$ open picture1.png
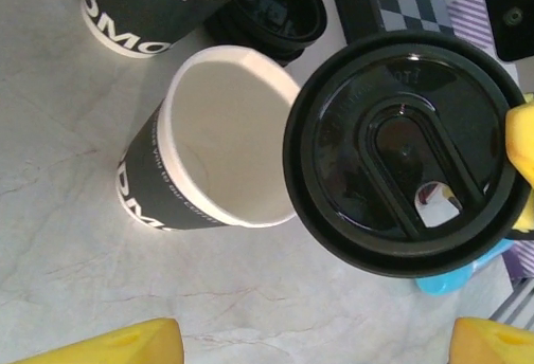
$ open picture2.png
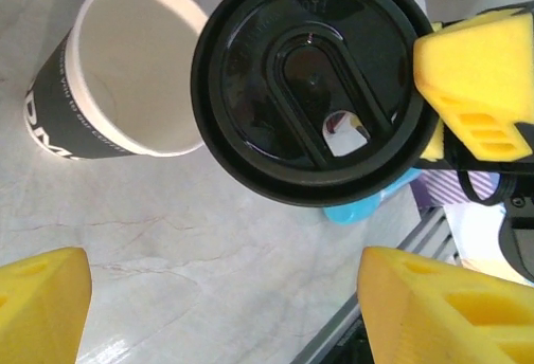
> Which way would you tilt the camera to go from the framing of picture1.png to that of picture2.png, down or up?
Down
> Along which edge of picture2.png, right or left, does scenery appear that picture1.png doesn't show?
Right
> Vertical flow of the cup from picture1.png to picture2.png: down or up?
Up
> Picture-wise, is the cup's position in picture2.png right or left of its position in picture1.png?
Left
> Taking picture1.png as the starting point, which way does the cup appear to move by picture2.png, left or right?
Left
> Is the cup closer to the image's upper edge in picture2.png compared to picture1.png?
Yes
